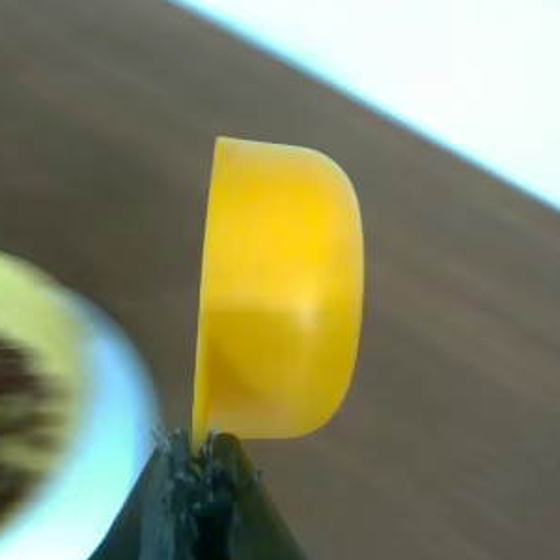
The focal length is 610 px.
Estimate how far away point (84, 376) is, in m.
0.25
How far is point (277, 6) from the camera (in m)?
0.44
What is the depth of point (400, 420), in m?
0.32
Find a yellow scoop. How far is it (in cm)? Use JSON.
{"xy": [280, 271], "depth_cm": 10.7}
